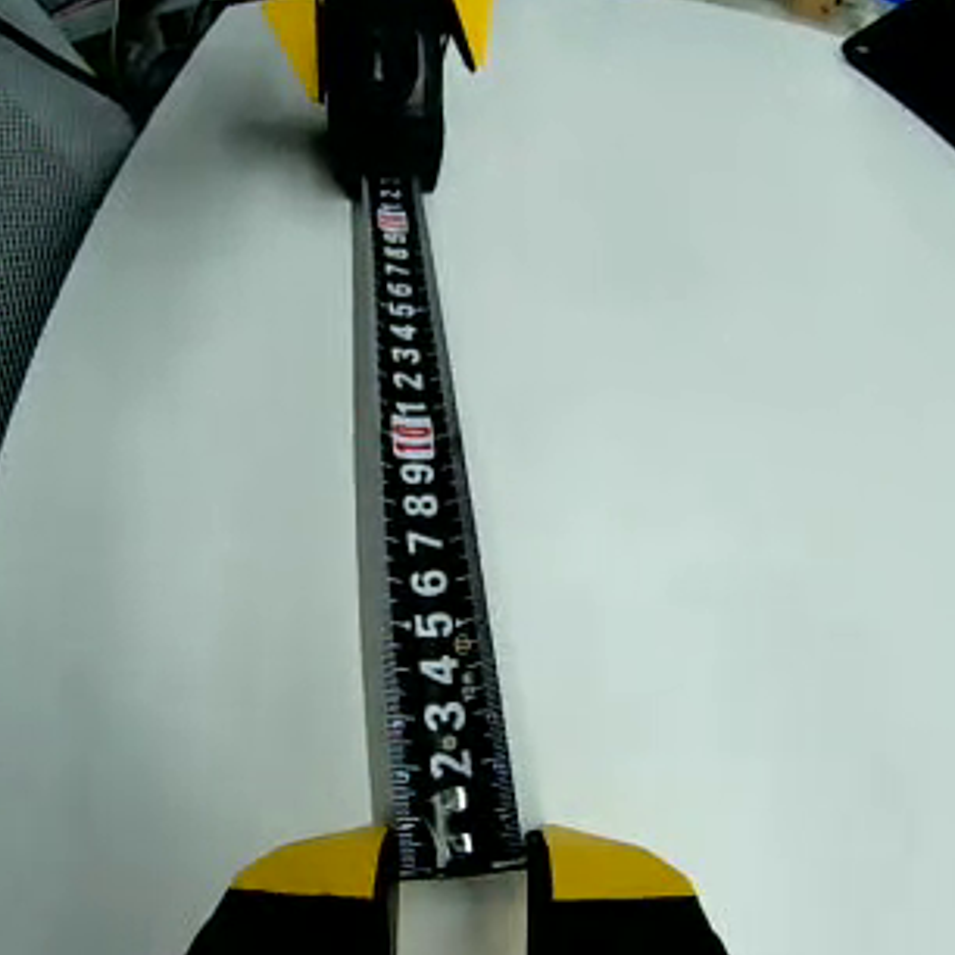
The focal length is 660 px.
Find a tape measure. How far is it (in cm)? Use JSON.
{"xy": [450, 800], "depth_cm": 11.9}
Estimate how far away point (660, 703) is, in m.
0.143
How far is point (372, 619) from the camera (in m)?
0.150
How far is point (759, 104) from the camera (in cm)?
31.5
